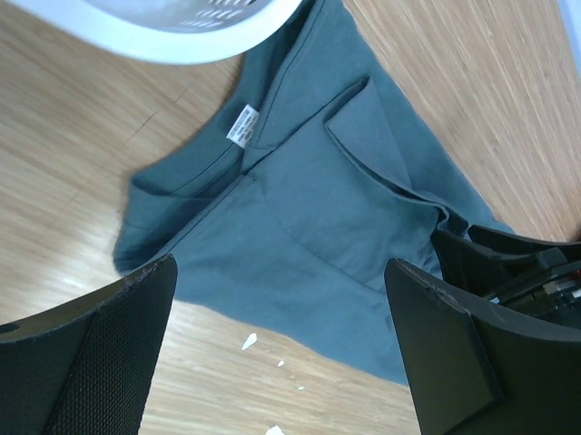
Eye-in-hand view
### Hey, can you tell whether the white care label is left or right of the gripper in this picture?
Left

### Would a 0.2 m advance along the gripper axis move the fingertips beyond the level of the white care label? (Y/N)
Y

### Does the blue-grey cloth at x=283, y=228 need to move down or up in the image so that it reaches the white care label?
Up

